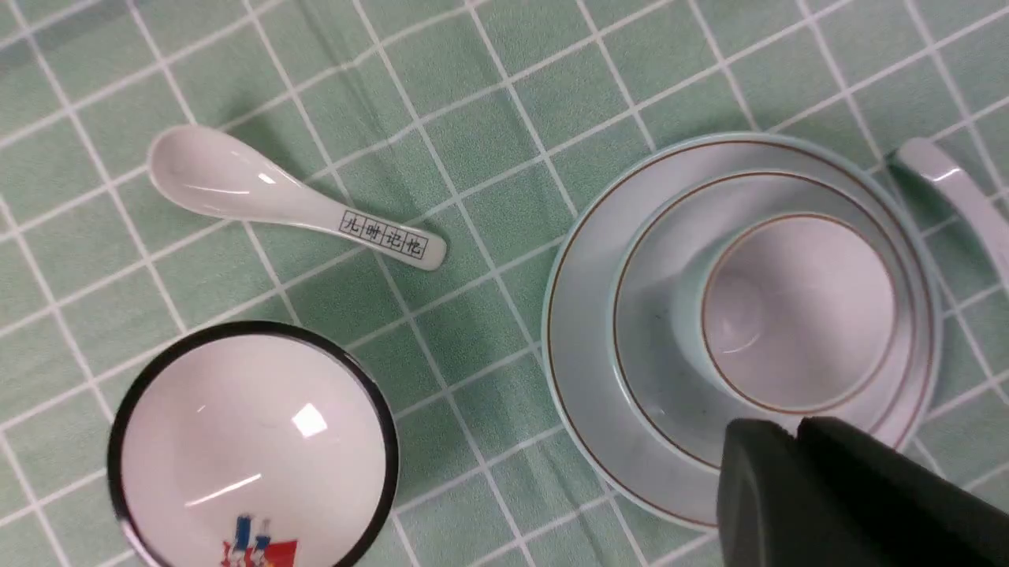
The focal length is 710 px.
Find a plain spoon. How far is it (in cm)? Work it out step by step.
Position in the image: (215, 176)
Edge pixels: (151, 148), (433, 269)
Size in the image = √((433 − 151)² + (269 − 148)²) = 307 px
Physical size ≈ 12.6 cm
Depth = focal length × physical size / size in the image = 710 × 12.6 / 307 = 29.1 cm
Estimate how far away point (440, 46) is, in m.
0.32
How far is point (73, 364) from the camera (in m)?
0.32
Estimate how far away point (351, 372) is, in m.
0.27
